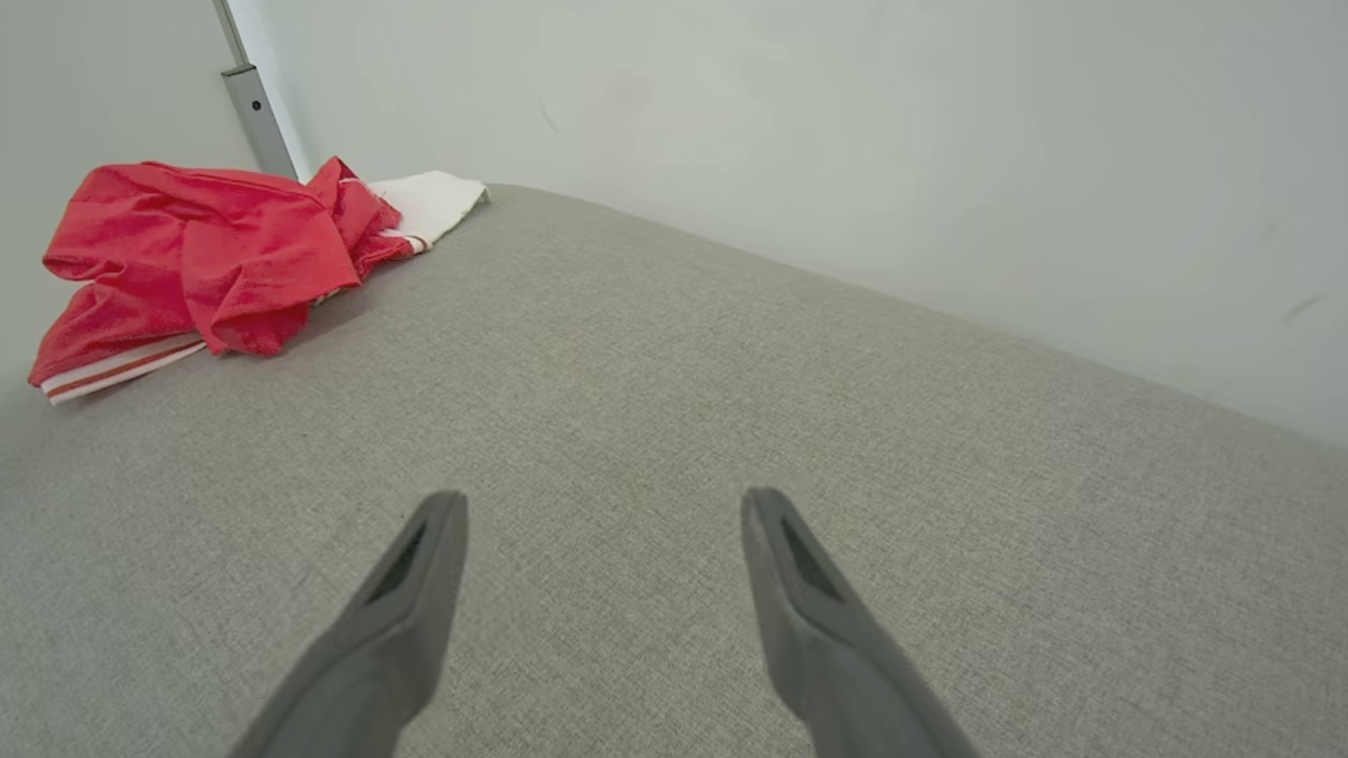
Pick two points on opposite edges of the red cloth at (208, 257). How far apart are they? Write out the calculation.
Actual size ≈ 17.9 cm
Opposite edges: (62, 276), (383, 235)
Apparent size = sqrt((383 - 62)^2 + (276 - 235)^2) = 324 px
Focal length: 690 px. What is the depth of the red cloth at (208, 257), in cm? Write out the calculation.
Distance = focal length * actual size / apparent size = 690 * 17.9 / 324 = 38.1 cm
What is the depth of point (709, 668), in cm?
19.7
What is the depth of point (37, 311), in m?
0.816
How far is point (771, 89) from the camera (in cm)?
47.4
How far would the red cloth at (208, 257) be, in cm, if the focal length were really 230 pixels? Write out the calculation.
Distance = focal length * actual size / apparent size = 230 * 17.9 / 324 = 12.7 cm
